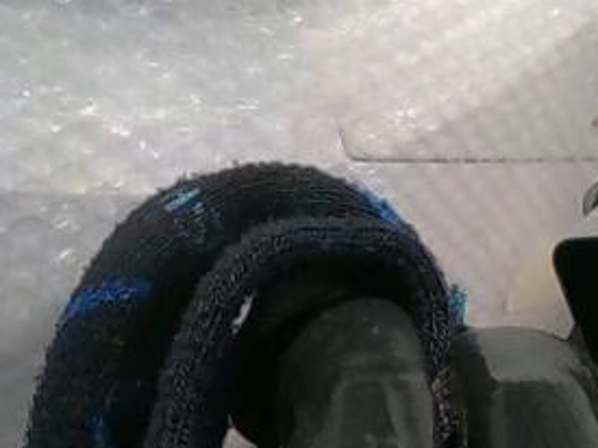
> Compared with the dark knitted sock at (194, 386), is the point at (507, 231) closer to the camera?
no
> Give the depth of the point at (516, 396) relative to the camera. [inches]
The point at (516, 396) sits about 2.9 in away.
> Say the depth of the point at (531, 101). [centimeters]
Roughly 30.9 cm.
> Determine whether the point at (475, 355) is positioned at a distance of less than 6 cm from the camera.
no
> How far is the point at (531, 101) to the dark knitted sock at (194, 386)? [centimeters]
Approximately 25.2 cm.
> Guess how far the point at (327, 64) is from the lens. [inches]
Close to 9.7 in.
